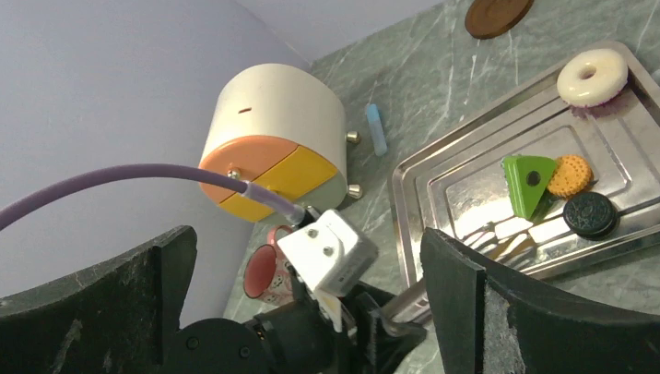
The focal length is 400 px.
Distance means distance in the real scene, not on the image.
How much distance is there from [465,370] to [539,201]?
1.383 ft

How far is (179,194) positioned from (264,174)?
0.320 m

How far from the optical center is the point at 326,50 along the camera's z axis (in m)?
1.027

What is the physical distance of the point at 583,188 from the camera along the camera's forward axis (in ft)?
1.440

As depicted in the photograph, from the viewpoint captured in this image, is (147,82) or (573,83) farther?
(147,82)

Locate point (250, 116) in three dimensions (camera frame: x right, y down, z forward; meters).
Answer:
(-0.119, -0.104, 0.594)

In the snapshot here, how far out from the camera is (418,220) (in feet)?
1.927

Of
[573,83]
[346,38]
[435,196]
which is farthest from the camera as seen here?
[346,38]

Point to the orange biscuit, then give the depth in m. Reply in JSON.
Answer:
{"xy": [570, 175], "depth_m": 0.442}

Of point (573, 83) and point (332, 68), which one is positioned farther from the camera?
point (332, 68)

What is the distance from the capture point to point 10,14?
2.239 feet

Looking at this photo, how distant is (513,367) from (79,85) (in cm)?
86.8

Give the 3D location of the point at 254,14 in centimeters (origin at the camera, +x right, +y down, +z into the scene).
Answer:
(-18.7, -42.8, 98.9)

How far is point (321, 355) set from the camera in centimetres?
28.5

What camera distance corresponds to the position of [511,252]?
1.535ft

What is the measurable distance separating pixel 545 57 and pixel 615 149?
177mm

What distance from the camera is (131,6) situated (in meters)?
0.812

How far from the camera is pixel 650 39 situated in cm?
45.5
